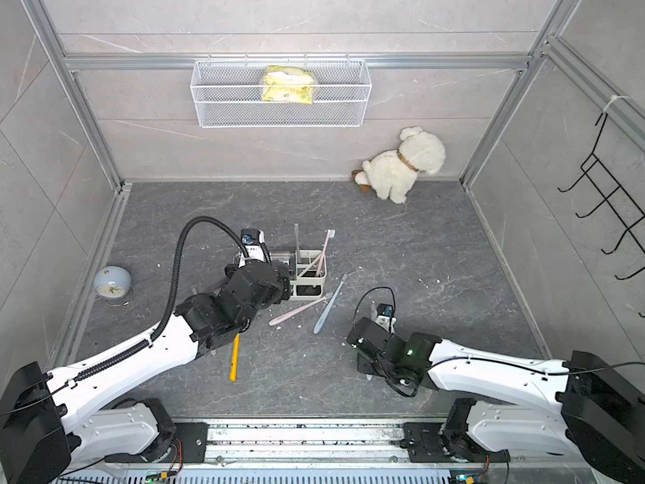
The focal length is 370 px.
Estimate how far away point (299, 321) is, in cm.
92.5
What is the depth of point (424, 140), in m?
1.064
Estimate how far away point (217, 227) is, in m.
0.633
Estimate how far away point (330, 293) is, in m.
0.963
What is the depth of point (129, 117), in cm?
109.1
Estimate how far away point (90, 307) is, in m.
0.957
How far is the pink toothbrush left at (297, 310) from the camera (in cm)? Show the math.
Endpoints: (267, 325), (327, 294)
Real span ≈ 17.5 cm
Span in pixels = √((327 - 267)² + (325 - 294)²) = 68 px
Depth = focal length × real span / span in pixels = 370 × 17.5 / 68 = 95.2 cm
